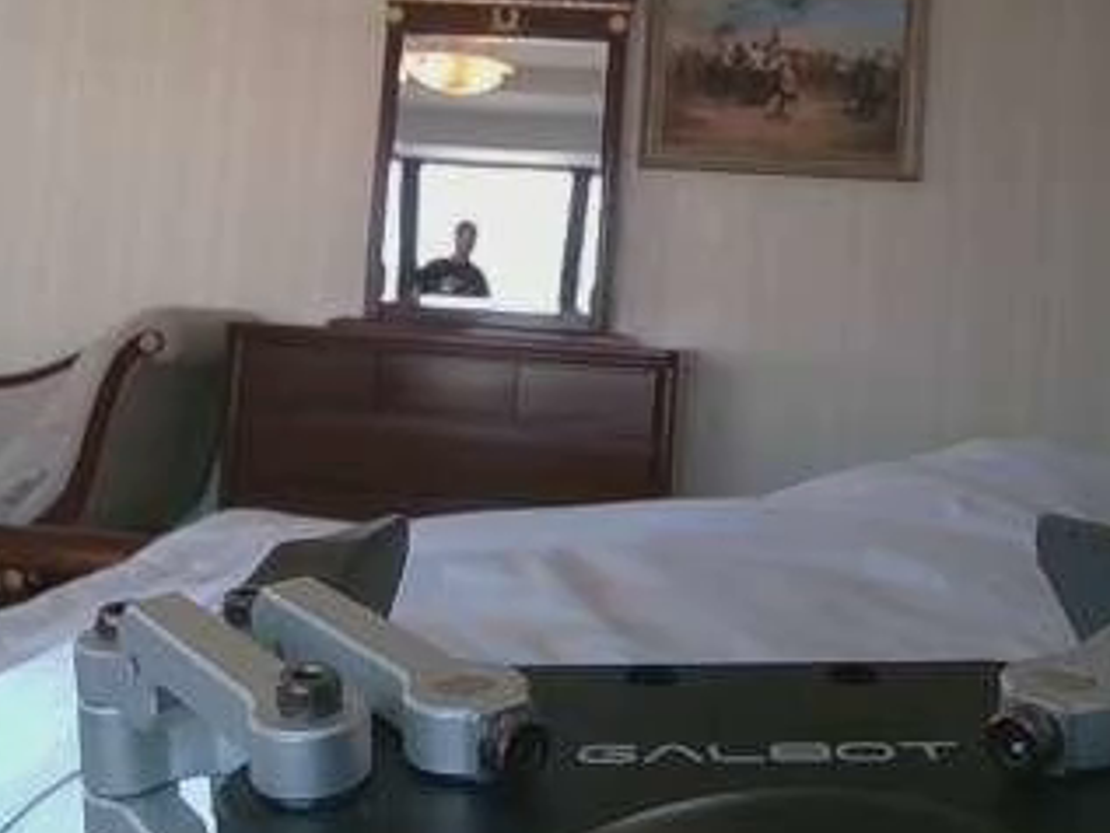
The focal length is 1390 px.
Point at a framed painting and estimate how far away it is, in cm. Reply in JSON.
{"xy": [779, 68], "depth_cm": 395.2}
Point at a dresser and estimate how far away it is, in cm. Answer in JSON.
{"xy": [358, 418], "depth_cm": 350.6}
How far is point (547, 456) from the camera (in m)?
3.46
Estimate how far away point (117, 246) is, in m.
4.08
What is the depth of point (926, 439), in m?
3.84
